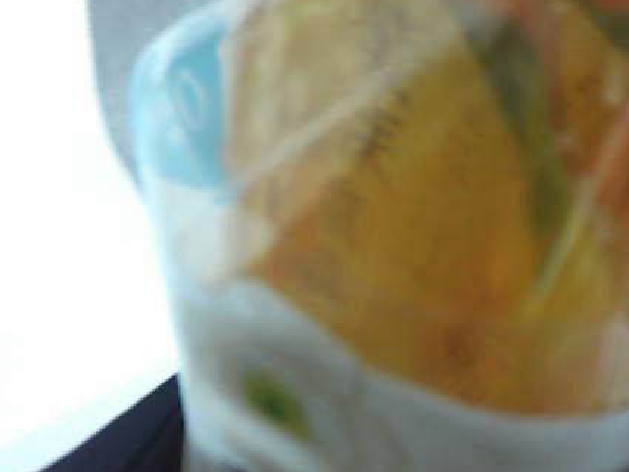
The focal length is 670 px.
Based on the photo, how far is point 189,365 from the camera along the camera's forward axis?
11.4 centimetres

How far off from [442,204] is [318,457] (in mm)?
187

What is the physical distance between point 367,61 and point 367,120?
27 mm

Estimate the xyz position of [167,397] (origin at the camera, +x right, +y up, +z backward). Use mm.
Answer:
(-22, -24, -104)

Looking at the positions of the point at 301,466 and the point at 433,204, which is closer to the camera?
the point at 301,466

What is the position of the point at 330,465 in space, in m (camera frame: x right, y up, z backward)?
(0.002, -0.028, -0.085)

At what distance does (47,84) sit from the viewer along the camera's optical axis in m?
0.68

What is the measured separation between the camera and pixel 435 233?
257mm

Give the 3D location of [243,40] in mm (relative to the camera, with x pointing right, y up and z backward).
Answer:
(-31, 87, -296)

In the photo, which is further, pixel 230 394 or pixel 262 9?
pixel 262 9

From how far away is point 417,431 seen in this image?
3.96 inches

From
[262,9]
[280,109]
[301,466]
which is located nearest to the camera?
[301,466]

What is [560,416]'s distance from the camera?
0.09 meters

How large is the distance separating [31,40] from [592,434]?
0.71 metres

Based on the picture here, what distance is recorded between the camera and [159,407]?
10.1 centimetres

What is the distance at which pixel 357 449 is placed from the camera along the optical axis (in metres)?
0.09

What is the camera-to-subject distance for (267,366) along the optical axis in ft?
0.39

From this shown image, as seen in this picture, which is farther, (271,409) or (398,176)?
(398,176)

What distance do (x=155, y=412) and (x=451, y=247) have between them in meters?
0.18

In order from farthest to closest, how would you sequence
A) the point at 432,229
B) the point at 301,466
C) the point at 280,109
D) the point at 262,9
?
the point at 262,9 > the point at 280,109 > the point at 432,229 > the point at 301,466

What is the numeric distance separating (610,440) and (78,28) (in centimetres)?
71.6

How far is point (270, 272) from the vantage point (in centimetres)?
26.8

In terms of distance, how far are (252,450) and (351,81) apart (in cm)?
21.1
